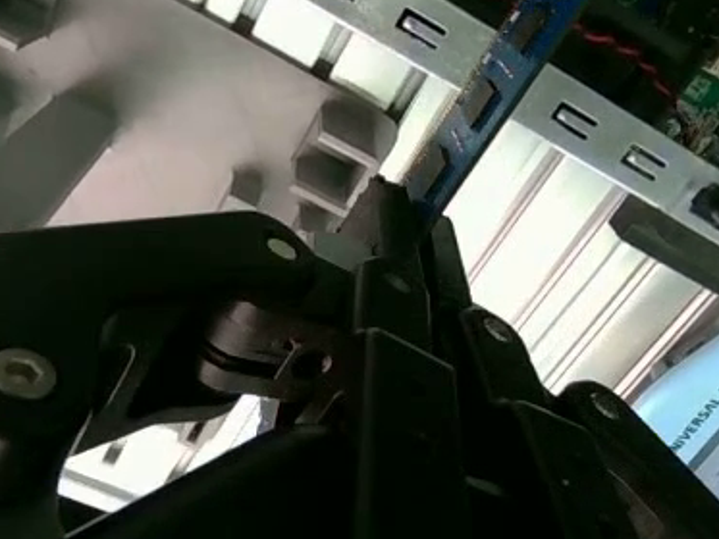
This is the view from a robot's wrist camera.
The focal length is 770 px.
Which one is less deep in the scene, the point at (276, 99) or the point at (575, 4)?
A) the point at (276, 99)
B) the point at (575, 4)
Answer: B
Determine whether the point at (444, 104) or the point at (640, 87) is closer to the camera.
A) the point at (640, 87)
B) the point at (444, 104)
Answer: A
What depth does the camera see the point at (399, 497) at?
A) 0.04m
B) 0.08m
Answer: B
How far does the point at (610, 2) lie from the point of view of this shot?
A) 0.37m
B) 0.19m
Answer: B
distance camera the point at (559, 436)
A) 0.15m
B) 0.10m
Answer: B
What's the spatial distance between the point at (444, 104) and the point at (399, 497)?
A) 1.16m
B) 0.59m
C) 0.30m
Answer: C
